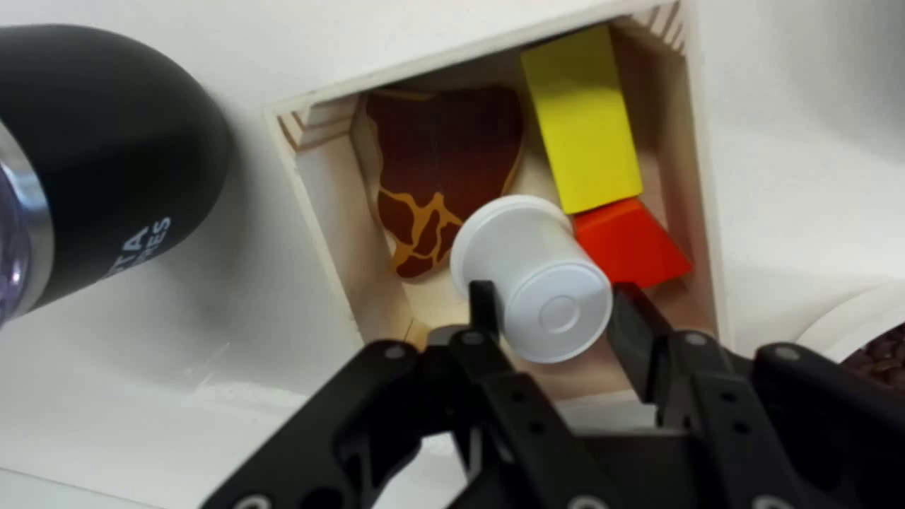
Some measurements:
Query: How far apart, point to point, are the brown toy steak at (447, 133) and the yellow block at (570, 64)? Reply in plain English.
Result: Taking depth into account, the brown toy steak at (447, 133) and the yellow block at (570, 64) are 5.3 centimetres apart.
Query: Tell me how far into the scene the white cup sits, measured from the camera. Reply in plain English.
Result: The white cup is at a depth of 17.6 centimetres.
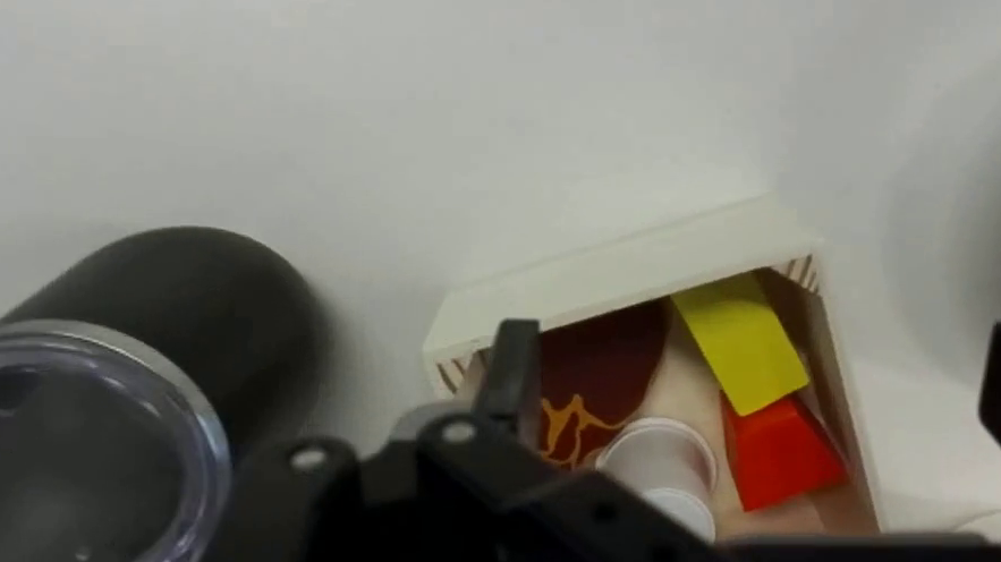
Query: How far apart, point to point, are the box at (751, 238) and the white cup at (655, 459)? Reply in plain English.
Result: Taking depth into account, the box at (751, 238) and the white cup at (655, 459) are 9.0 centimetres apart.
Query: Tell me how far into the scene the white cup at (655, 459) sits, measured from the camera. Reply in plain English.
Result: The white cup at (655, 459) is at a depth of 30.9 centimetres.
